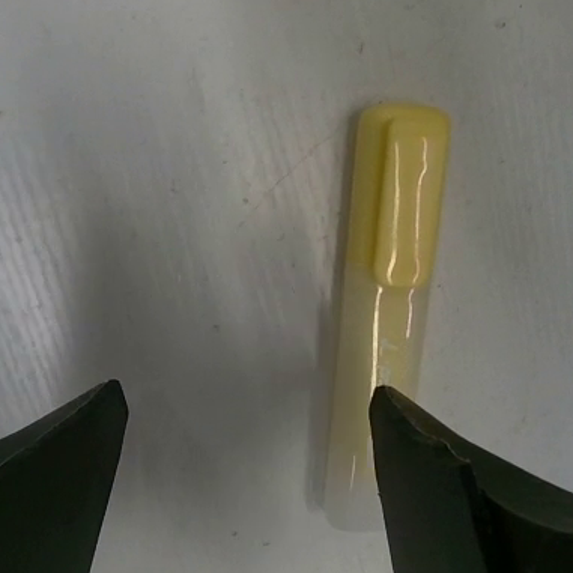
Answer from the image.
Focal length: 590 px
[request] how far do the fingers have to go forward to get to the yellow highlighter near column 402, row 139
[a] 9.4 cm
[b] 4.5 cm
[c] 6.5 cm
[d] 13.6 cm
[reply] [b] 4.5 cm
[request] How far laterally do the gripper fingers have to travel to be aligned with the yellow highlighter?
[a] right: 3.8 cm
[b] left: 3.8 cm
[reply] [a] right: 3.8 cm
